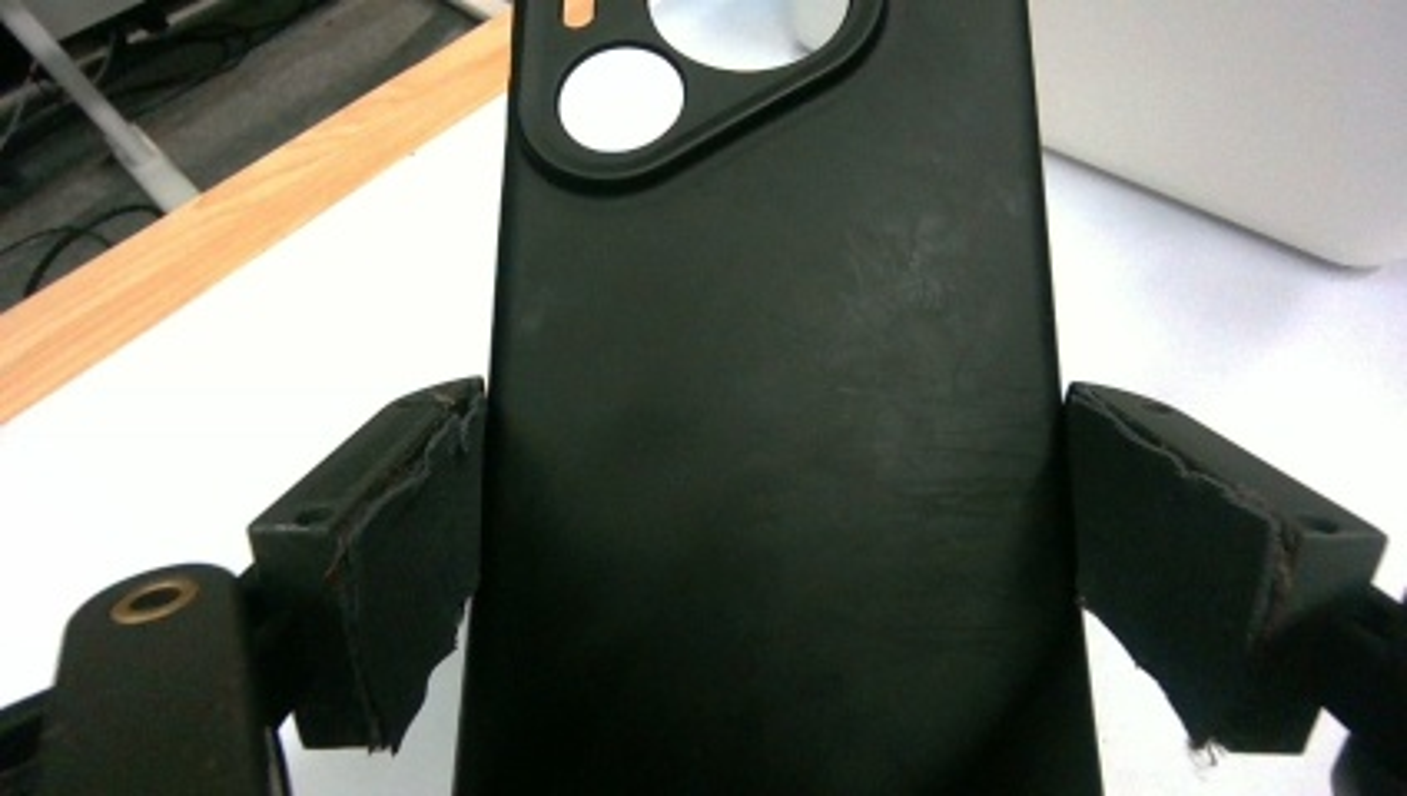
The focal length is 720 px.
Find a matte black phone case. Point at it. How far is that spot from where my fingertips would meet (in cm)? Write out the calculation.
Where the fingertips would meet: at (765, 447), depth ≈ 11.4 cm
Matte black phone case: at (778, 615), depth ≈ 8.0 cm
Forward = object depth − fingertip depth = 8.0 − 11.4 = -3.4 cm
Right of the fingertips ≈ -0.1 cm
Down from the fingertips ≈ 1.6 cm
Distance = √(forward² + right² + down²) = √((-3.4)² + (-0.1)² + 1.6²) = 3.8 cm
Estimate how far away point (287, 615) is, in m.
0.06
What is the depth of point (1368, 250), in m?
0.24
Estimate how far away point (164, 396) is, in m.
0.27
